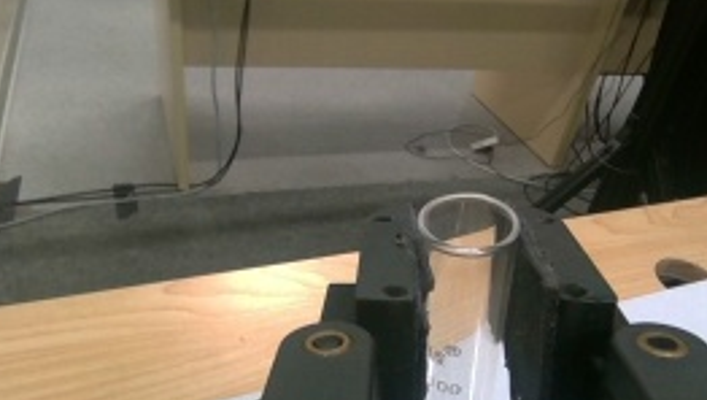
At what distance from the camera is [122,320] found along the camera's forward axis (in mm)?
309

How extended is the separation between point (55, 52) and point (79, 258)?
1.16 metres

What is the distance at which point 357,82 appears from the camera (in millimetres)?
2296

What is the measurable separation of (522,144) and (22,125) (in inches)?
60.82

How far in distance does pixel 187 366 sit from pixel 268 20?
120.7 cm

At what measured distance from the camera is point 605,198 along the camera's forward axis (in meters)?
1.49

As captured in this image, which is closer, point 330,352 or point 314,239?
point 330,352

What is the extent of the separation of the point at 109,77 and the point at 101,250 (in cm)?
92.8

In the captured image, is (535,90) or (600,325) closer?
(600,325)

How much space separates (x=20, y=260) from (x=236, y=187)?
0.54 meters

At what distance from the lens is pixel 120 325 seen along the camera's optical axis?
30.7cm

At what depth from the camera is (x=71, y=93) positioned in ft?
6.41

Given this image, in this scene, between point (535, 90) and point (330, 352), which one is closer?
point (330, 352)

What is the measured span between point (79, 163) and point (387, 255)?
171.0cm

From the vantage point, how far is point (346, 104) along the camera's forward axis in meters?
2.12

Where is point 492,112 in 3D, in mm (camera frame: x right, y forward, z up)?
(515, 2156, 321)

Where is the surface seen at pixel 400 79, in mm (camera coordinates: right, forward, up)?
(193, 2365, 473)

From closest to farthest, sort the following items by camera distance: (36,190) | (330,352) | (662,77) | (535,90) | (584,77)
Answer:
(330,352) < (662,77) < (36,190) < (584,77) < (535,90)

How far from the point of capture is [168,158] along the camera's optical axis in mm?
1700

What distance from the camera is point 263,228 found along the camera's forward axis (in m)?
1.49

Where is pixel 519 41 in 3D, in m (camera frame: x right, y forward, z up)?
(0.465, 1.636, 0.438)

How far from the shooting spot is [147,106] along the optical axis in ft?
6.34

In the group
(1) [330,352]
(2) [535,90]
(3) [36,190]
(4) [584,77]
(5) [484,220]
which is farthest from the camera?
(2) [535,90]
